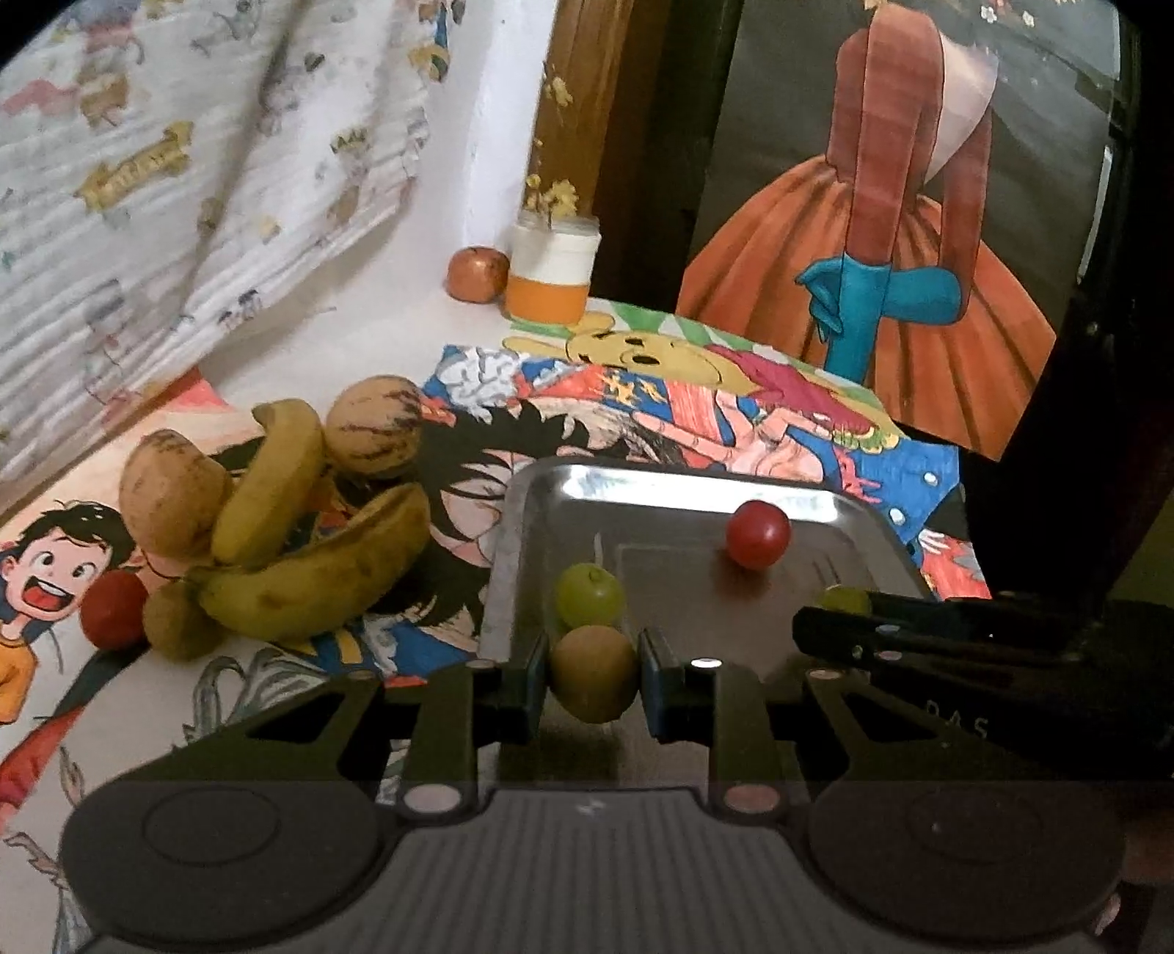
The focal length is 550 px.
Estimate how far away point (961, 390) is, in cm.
68.0
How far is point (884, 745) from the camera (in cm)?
6.5
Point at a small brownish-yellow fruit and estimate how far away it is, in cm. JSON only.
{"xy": [593, 660], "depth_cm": 13.4}
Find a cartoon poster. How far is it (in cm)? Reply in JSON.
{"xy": [894, 223], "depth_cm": 59.0}
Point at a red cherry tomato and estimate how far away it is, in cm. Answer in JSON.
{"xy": [756, 531], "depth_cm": 23.2}
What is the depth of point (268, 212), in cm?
25.8
